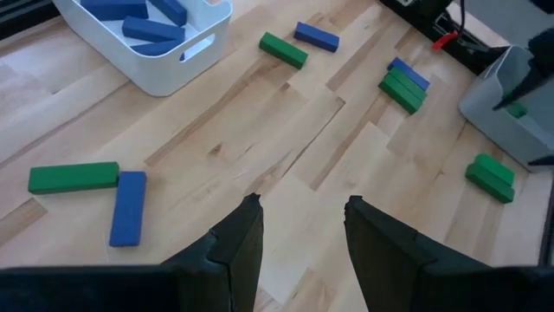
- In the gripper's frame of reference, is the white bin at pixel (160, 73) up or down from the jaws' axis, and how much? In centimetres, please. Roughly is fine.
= up: 4
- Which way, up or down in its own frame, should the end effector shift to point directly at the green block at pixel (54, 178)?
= down
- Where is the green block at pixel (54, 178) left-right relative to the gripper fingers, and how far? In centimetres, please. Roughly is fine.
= left: 23
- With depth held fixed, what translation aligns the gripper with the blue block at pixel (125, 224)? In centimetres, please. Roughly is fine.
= left: 16, then down: 10
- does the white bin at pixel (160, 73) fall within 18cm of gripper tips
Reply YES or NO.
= NO.
